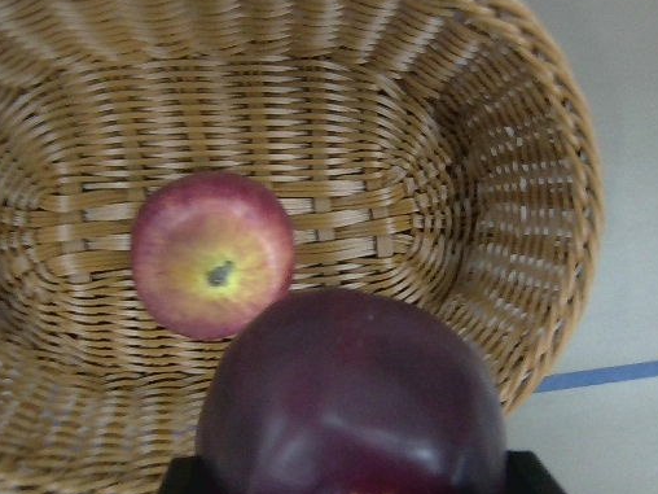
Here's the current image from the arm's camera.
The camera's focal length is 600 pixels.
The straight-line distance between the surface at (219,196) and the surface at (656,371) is 30 centimeters.
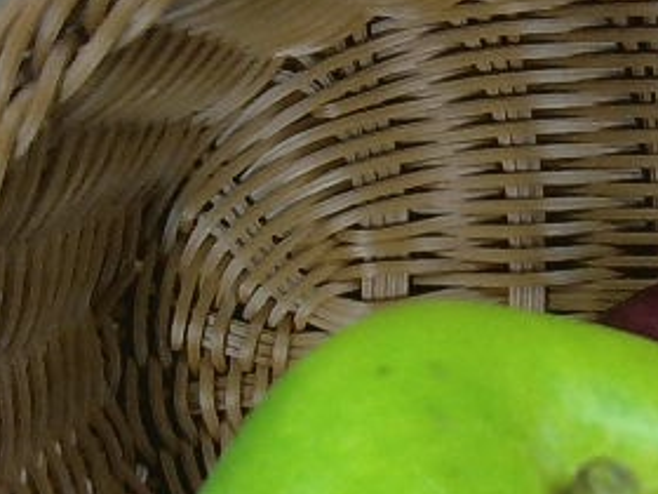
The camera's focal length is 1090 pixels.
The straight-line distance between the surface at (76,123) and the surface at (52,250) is 3 centimeters.
